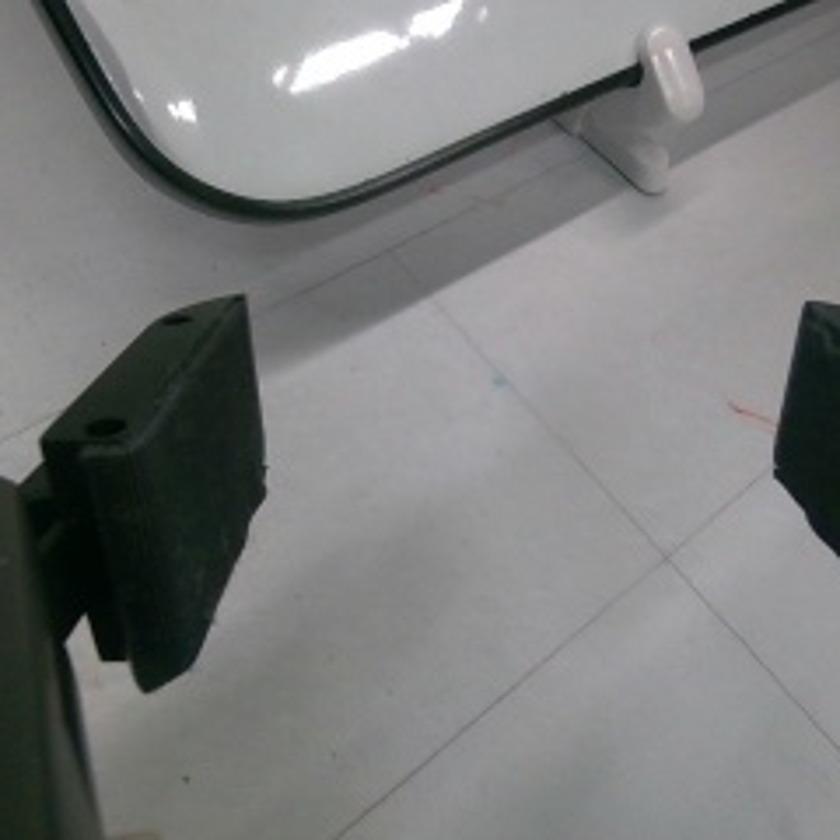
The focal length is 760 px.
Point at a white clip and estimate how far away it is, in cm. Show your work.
Pixel: (628, 124)
Edge pixels: (608, 159), (695, 68)
Apparent size = √((695 - 608)² + (159 - 68)²) = 126 px
Actual size ≈ 3.2 cm
Depth = focal length × actual size / apparent size = 760 × 3.2 / 126 = 19.3 cm
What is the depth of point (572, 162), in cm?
20.1
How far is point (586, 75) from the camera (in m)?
0.17
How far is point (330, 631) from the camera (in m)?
0.13
